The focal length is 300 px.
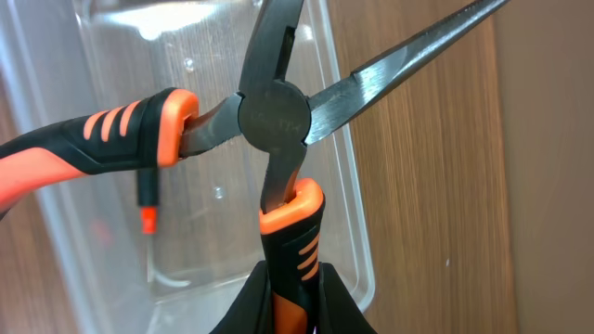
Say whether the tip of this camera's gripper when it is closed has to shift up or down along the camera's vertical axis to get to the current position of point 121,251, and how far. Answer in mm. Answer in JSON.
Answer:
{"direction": "down", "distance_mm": 39}

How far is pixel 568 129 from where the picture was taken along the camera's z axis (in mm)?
320

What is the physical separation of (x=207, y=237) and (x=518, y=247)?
393 mm

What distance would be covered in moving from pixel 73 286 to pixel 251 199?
0.164 meters

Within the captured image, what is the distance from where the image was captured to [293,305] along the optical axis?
0.077 metres

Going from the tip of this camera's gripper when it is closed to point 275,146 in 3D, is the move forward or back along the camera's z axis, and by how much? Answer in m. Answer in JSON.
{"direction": "back", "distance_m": 0.025}

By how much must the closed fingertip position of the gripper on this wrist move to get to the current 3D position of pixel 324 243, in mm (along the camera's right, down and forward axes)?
(32, 46, 220)

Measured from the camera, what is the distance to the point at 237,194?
285mm

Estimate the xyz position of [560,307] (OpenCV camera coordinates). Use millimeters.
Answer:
(316, 168, 355)

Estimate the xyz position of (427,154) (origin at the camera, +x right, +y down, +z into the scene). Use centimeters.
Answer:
(15.5, -1.4, 35.0)

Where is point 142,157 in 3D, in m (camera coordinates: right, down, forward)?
(-0.034, -0.002, 0.067)

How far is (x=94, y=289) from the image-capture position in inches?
9.94

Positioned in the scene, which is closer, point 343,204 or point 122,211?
point 122,211

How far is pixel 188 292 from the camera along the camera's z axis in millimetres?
276

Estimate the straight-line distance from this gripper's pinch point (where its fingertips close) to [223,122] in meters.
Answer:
0.054

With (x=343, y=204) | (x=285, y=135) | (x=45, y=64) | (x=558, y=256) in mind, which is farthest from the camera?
(x=558, y=256)

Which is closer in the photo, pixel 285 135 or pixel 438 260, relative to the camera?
pixel 285 135

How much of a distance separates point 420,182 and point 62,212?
352mm

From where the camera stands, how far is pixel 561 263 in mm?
346

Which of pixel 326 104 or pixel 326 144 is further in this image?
pixel 326 144

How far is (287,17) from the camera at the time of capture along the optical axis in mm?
67

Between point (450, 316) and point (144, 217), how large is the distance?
14.68 inches

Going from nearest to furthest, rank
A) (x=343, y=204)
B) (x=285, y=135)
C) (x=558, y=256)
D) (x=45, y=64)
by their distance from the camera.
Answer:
(x=285, y=135), (x=45, y=64), (x=343, y=204), (x=558, y=256)

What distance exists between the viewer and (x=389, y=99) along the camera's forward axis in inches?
13.00

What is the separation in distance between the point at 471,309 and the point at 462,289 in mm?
32

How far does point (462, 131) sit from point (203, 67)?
0.305 meters

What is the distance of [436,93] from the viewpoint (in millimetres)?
349
